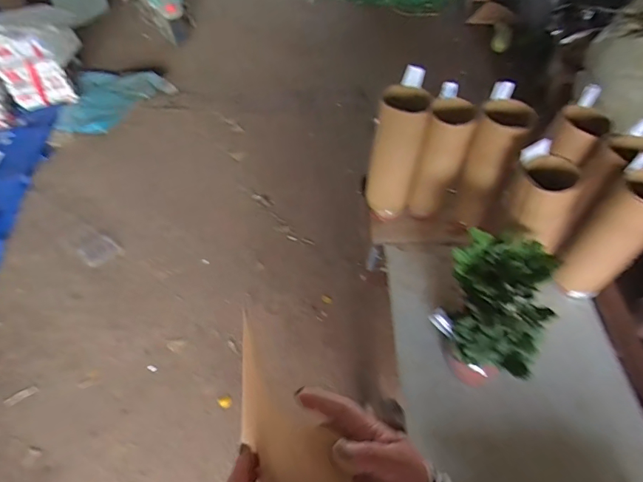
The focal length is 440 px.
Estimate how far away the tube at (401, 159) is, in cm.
123.7
